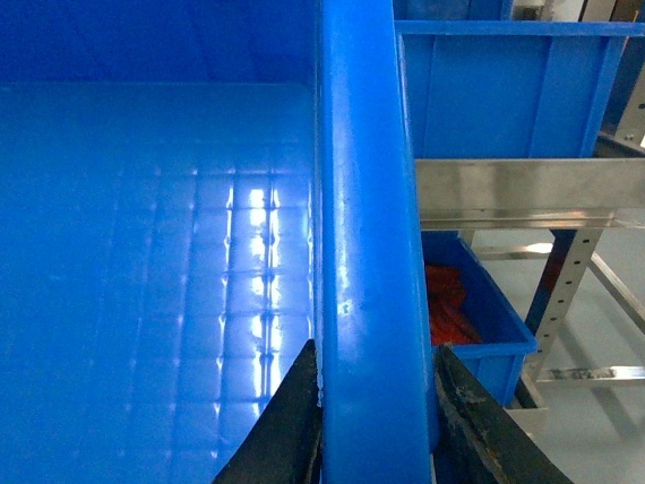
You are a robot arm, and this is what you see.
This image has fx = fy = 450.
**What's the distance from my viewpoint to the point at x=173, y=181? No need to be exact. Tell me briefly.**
10 in from the camera.

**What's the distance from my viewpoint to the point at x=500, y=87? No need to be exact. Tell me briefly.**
21 in from the camera.

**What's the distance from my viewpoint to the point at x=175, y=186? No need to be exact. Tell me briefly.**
10 in from the camera.

